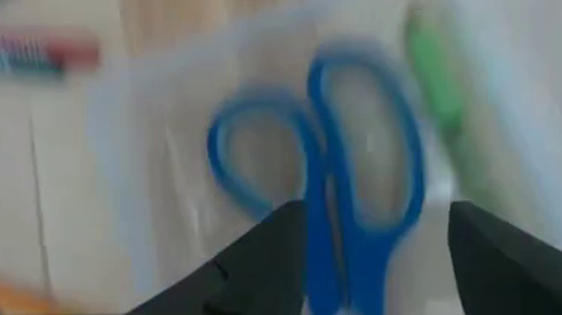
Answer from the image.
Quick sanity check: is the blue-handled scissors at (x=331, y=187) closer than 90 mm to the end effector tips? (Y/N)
Y
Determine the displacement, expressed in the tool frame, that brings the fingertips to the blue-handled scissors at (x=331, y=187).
left 12 mm, then down 23 mm, then forward 63 mm
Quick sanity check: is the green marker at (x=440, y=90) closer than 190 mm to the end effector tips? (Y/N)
Y
